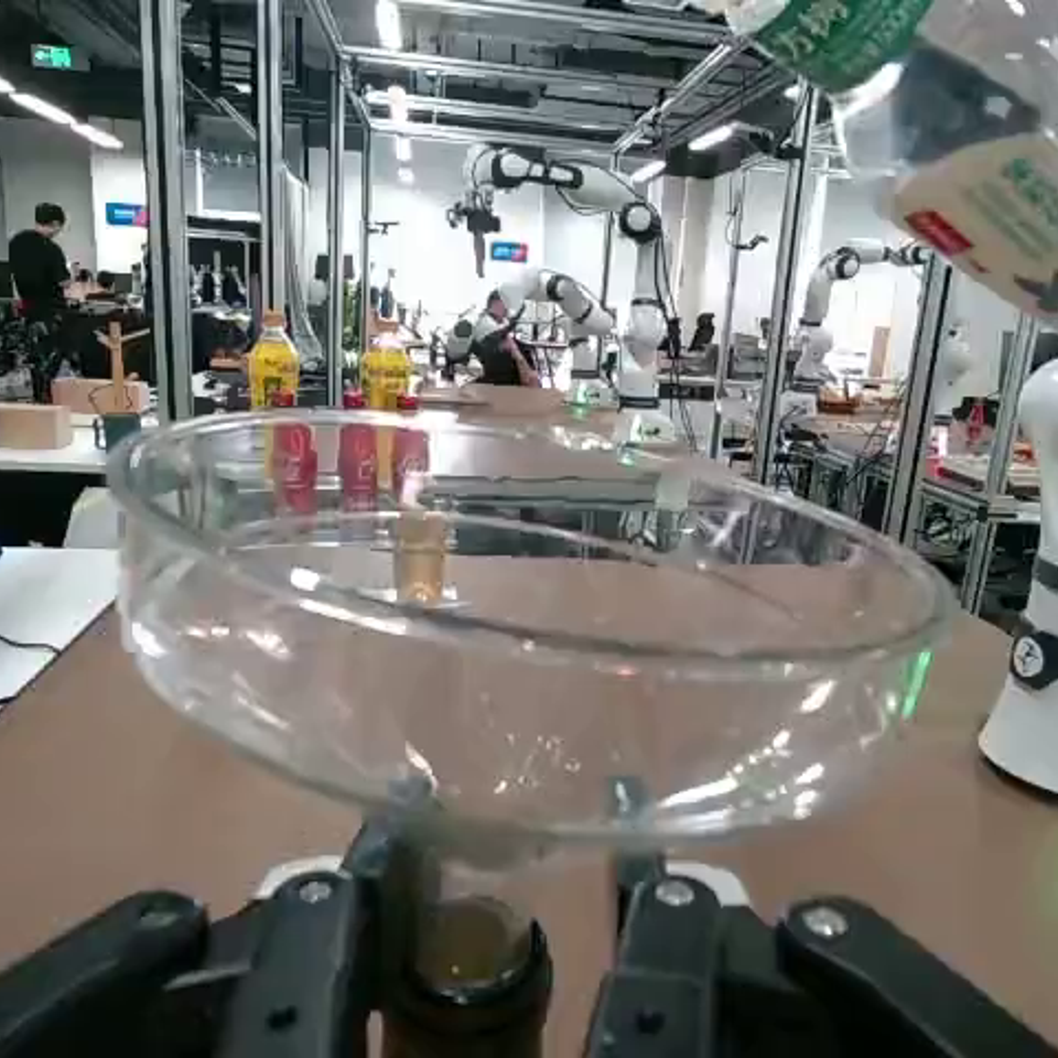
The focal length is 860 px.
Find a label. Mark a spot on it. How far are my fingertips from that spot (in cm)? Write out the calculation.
Where the fingertips would meet: at (523, 819), depth ≈ 15.6 cm
Label: at (836, 42), depth ≈ 26.2 cm
Ahead = object depth − fingertip depth = 26.2 − 15.6 = 10.6 cm
Right of the fingertips ≈ 9.1 cm
Down from the fingertips ≈ -20.5 cm
Straight-line distance = √(ahead² + right² + down²) = √(10.6² + 9.1² + (-20.5)²) = 24.8 cm
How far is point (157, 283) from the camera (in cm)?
116.9
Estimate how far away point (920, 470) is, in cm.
149.9
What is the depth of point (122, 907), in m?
0.103
